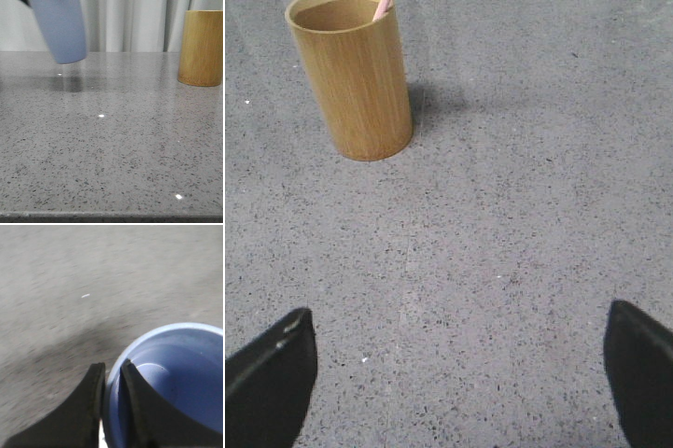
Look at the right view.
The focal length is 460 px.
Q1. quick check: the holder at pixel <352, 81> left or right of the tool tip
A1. left

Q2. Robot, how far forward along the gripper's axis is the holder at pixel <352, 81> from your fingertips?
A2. 27.8cm

